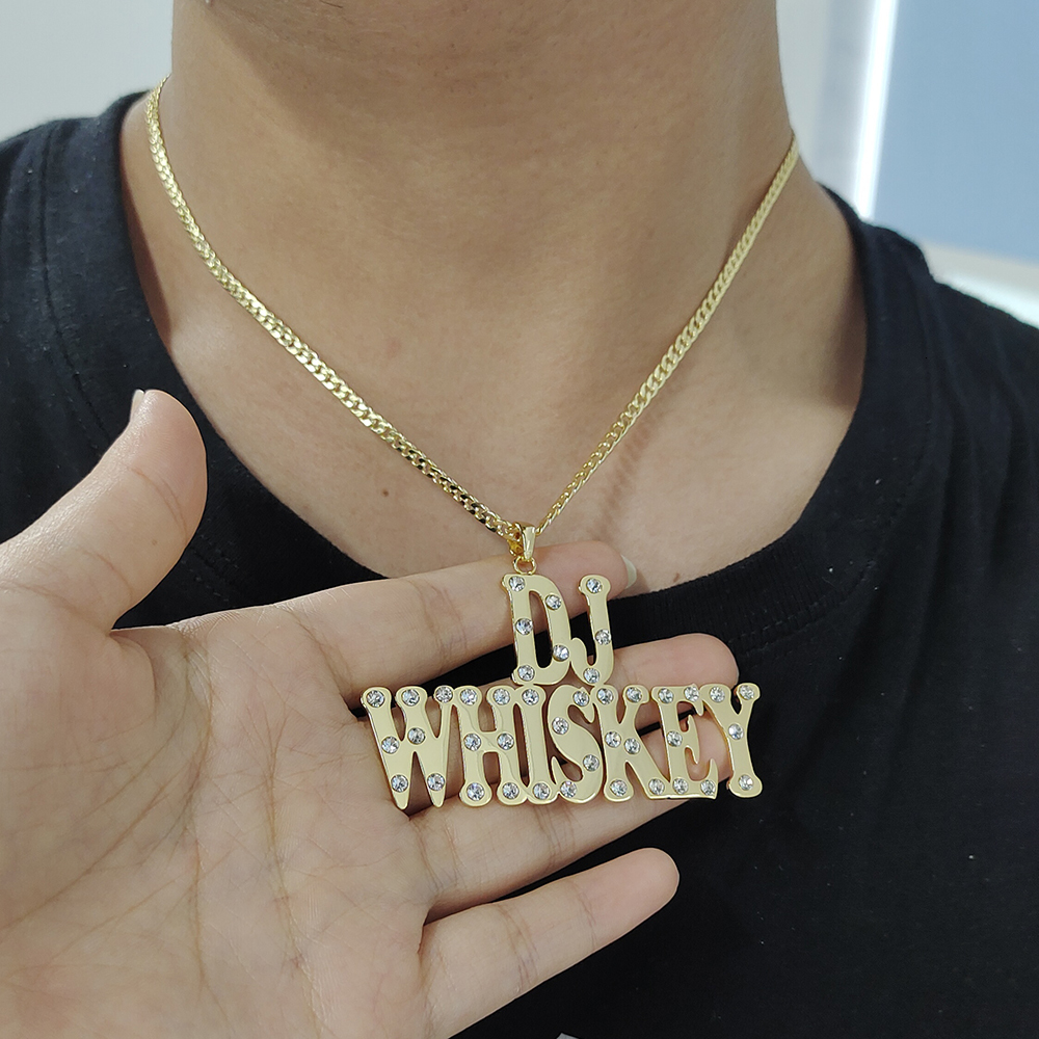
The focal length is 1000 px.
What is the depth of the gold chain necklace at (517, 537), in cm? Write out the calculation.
Edge pixels: (159, 89), (750, 797)
True span: about 22.8 cm
Span in pixels = sqrt((750 - 159)^2 + (797 - 89)^2) = 922 px
Depth = focal length * true span / span in pixels = 1000 * 22.8 / 922 = 24.7 cm
